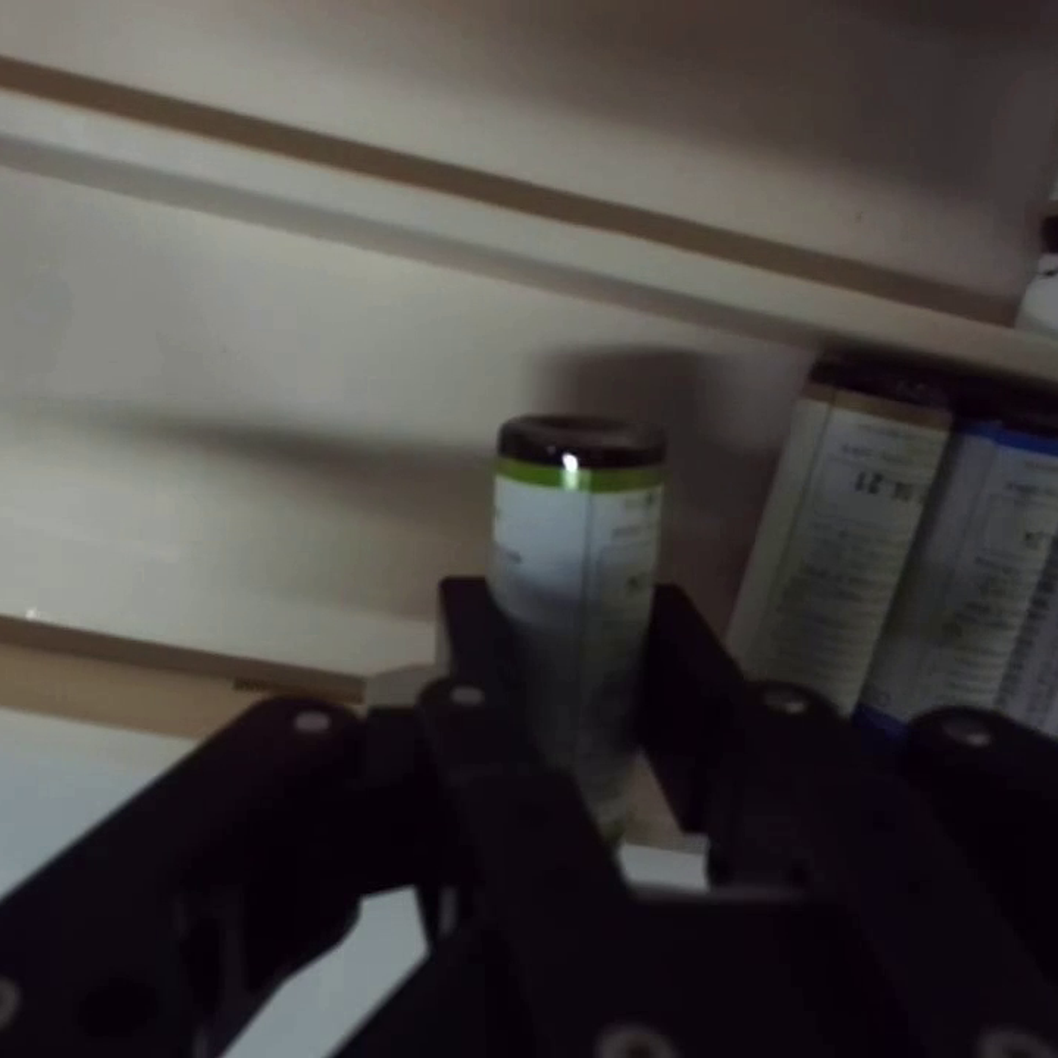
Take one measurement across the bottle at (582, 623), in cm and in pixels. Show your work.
True size ≈ 2.0 cm
Edge pixels: (508, 618), (646, 629)
Size in pixels = √((646 - 508)² + (629 - 618)²) = 138 px
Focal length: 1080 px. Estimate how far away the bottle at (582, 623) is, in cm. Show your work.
Depth = focal length · true size / size in pixels = 1080 · 2.0 / 138 = 15.7 cm
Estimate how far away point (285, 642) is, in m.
0.20
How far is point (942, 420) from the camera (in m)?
0.17
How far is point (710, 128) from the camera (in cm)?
18.1
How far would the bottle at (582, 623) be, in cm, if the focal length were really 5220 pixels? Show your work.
Depth = focal length · true size / size in pixels = 5220 · 2.0 / 138 = 75.7 cm
